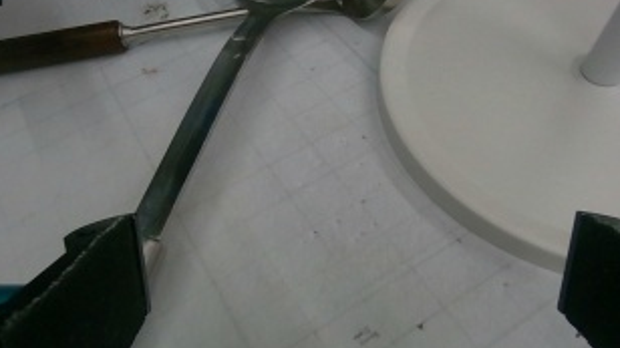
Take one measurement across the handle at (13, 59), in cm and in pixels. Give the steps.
Real size ≈ 1.8 cm
Edges: (10, 40), (16, 71)
Size in pixels = sqrt((16 - 10)^2 + (71 - 40)^2) = 32 px
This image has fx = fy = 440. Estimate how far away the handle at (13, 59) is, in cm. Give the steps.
Distance = focal length * real size / size in pixels = 440 * 1.8 / 32 = 24.8 cm
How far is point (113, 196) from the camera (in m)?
0.208
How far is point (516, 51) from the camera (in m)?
0.219
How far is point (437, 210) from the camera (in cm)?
19.0
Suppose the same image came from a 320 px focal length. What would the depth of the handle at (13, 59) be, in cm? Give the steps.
Distance = focal length * real size / size in pixels = 320 * 1.8 / 32 = 18.0 cm
